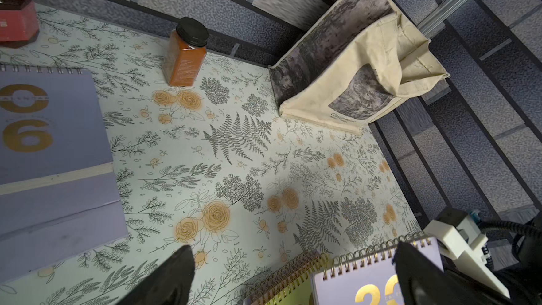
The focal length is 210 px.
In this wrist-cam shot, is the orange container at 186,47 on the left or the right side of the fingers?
Left

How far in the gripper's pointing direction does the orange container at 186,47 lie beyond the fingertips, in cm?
27.0 cm

